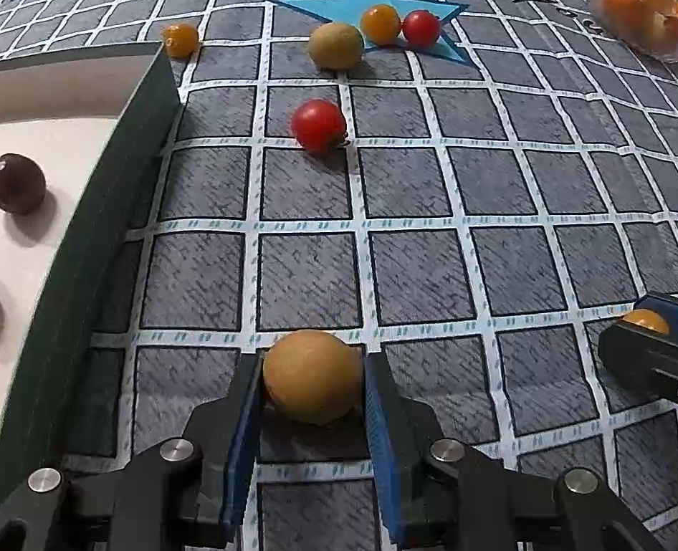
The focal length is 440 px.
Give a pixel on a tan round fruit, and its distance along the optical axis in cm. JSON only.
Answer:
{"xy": [313, 377], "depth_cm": 10.7}

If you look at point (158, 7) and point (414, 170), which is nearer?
point (414, 170)

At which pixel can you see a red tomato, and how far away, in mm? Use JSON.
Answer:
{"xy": [318, 125], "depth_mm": 165}

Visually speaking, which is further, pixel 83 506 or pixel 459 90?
pixel 459 90

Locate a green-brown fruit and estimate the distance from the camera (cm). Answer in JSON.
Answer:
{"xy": [336, 44], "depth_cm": 19.1}

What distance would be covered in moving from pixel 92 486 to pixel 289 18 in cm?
25.3

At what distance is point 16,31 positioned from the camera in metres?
0.237

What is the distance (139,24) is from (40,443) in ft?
0.819

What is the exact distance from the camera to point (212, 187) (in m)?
0.164

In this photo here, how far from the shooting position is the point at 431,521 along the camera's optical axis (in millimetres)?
69

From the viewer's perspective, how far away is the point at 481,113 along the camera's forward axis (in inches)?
7.72

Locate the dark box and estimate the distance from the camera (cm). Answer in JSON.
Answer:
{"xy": [109, 222], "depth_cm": 13.7}

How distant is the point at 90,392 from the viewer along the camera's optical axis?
123 mm

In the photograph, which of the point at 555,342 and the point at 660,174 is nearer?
the point at 555,342

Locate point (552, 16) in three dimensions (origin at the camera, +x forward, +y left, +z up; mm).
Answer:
(262, -164, 190)

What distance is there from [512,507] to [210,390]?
9.4 cm

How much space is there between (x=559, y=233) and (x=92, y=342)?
18.1 centimetres

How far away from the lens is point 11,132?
0.176 meters

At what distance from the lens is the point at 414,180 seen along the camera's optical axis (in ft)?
0.568

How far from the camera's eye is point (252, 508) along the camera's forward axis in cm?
11.2

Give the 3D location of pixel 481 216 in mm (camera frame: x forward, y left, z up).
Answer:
(166, -56, 23)
